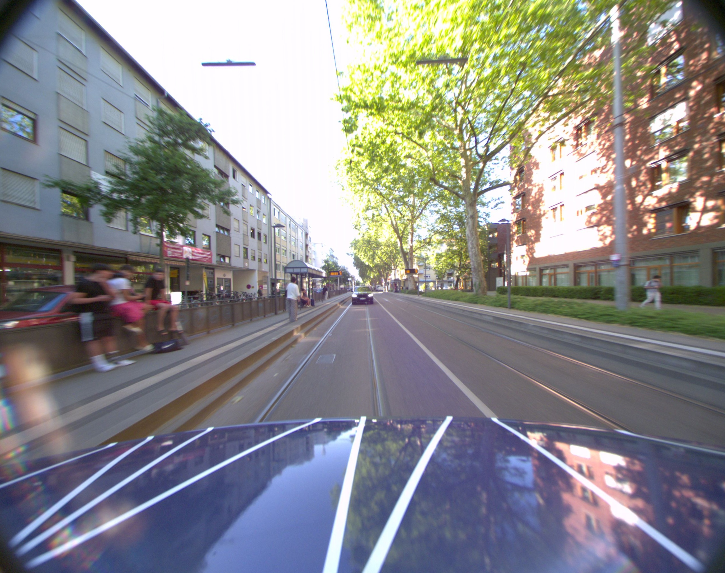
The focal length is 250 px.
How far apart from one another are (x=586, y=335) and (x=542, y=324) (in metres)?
1.91

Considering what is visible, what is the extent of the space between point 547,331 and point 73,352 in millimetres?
10390

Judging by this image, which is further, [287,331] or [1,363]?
[287,331]

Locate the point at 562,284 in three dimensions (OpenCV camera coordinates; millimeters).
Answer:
(19325, -491, 24742)

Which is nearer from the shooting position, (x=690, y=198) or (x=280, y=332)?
(x=280, y=332)

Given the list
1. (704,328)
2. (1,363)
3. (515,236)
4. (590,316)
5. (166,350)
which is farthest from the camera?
(515,236)

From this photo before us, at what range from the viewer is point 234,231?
26881 mm

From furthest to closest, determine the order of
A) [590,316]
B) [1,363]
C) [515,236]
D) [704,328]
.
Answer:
[515,236]
[590,316]
[704,328]
[1,363]

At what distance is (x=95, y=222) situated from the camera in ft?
42.8

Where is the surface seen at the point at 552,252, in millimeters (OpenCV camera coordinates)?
(18967, -3696, 25554)

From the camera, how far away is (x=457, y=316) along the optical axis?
42.7 feet

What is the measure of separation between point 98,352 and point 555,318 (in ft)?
43.0

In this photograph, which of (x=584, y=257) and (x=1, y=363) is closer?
(x=1, y=363)

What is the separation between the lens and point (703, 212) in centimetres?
1423

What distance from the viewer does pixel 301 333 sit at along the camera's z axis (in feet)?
28.2

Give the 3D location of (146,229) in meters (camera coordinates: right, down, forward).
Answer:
(-16.54, -4.50, 19.34)

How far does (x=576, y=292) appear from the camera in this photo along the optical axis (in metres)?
20.6

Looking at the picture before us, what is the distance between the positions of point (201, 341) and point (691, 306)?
74.8 feet

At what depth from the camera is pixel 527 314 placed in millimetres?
11459

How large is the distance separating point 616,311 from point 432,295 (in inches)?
769

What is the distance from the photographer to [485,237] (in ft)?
155

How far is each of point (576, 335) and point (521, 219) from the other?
29.1 metres

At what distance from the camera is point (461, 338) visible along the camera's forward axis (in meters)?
8.22
